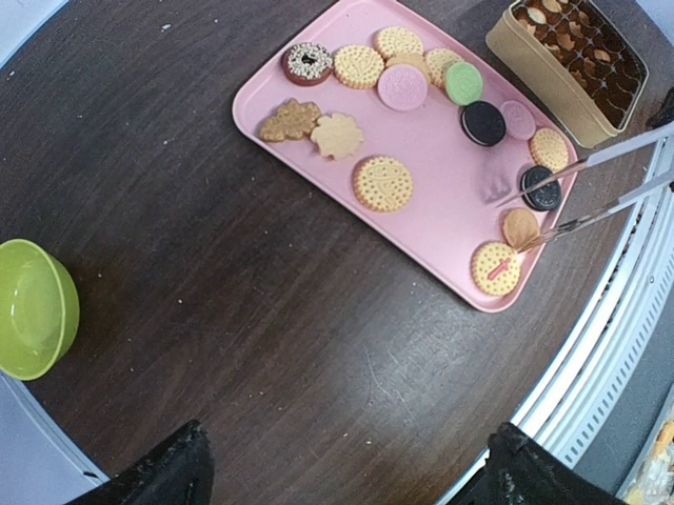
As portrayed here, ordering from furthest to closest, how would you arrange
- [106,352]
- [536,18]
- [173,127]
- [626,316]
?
[626,316]
[536,18]
[173,127]
[106,352]

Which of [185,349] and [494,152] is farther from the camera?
[494,152]

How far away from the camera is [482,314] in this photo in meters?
0.303

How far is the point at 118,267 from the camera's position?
26.2 centimetres

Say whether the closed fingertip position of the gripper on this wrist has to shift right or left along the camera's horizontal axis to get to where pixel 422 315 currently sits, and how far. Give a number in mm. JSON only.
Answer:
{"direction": "right", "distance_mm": 64}

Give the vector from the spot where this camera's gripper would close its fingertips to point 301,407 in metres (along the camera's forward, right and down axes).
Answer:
(0.182, -0.038, 0.066)

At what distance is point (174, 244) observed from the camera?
0.271 m

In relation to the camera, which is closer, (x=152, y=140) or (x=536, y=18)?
(x=152, y=140)

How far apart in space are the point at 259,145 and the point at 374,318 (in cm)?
17.5

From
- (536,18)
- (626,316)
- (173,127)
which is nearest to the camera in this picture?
(173,127)

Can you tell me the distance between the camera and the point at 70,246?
25.6cm

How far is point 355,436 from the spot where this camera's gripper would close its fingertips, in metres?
0.209

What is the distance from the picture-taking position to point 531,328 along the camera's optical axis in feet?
1.017

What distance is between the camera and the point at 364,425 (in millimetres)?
281

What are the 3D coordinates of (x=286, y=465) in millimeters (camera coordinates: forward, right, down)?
(269, -51, 174)

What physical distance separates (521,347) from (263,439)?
0.821 ft

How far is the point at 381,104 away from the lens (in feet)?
0.984

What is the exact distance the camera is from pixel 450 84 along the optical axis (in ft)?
0.975

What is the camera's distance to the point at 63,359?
0.247 meters

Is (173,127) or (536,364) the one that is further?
(536,364)

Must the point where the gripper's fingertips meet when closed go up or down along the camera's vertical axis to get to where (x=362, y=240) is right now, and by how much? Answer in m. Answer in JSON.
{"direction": "up", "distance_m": 0.072}

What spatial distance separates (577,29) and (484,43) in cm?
13.5

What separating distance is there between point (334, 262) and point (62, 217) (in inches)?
10.22

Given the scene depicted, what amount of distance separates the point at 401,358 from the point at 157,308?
0.686 ft

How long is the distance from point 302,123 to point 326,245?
105 mm

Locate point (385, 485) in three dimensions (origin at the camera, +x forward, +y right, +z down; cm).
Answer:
(27.9, 3.6, 20.2)

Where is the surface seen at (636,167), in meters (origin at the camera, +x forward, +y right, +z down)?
(0.353, 0.388, -0.128)
